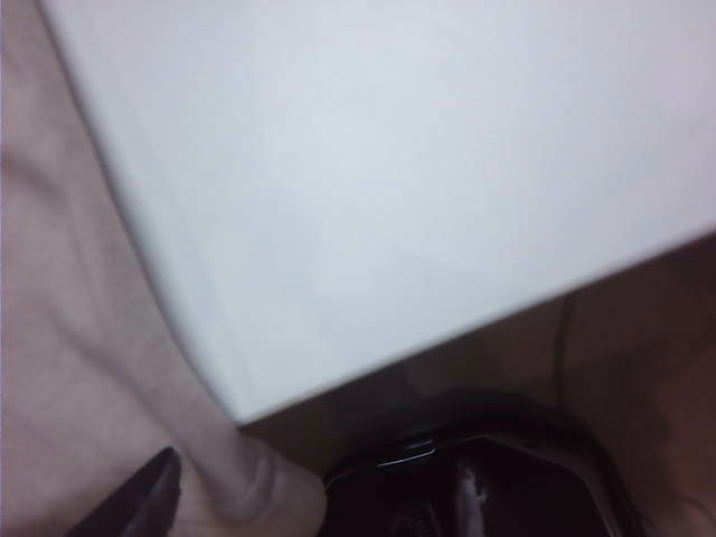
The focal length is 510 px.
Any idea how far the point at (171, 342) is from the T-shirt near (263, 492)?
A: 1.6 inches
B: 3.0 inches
A: 1.6 inches
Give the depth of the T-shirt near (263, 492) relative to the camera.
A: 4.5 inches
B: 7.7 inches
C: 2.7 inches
A: 4.5 inches
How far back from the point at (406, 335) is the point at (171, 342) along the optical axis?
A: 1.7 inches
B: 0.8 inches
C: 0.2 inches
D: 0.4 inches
B: 0.8 inches
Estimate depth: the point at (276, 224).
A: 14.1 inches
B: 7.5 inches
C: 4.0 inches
C: 4.0 inches
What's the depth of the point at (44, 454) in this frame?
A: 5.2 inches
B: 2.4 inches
A: 5.2 inches
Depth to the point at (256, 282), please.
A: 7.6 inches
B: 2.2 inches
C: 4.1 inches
C: 4.1 inches
